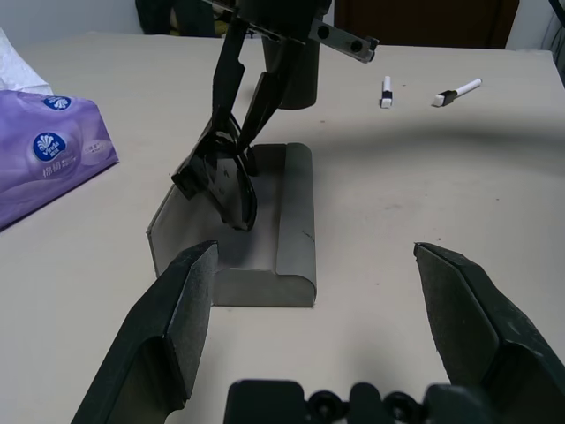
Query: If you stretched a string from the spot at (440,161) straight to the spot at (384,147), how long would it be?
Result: Estimated: 5.4 centimetres.
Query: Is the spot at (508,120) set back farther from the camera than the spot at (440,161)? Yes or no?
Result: Yes
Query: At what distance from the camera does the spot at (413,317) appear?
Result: It's about 18.0 centimetres away.
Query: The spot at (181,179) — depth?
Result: It's 16.3 centimetres away.
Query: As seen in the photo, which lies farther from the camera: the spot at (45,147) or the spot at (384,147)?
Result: The spot at (384,147) is the more distant one.
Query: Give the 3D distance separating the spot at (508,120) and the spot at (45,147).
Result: Looks like 44.6 centimetres.
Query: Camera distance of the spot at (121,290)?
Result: Around 20.8 centimetres.
